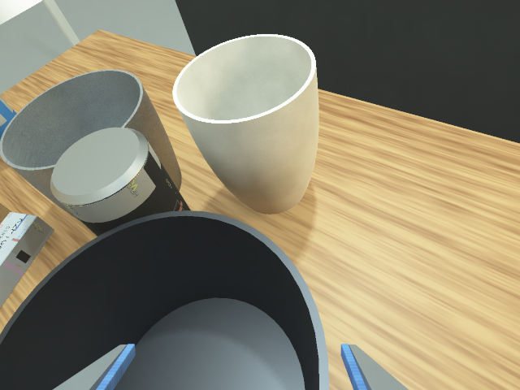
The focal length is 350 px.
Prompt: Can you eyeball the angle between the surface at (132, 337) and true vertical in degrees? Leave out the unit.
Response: 12

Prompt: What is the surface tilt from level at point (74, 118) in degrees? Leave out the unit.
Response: 88

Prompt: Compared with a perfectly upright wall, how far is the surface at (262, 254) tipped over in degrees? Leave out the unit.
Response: 7

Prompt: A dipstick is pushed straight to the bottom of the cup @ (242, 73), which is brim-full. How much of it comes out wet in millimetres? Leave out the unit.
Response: 123

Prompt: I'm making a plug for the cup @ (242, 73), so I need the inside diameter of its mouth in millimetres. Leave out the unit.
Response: 94

